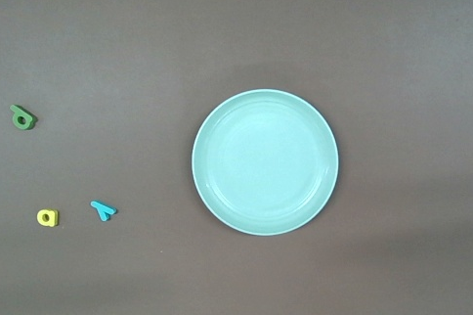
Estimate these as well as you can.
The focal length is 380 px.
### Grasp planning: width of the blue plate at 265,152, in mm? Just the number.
196

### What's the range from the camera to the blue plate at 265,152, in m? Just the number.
0.528

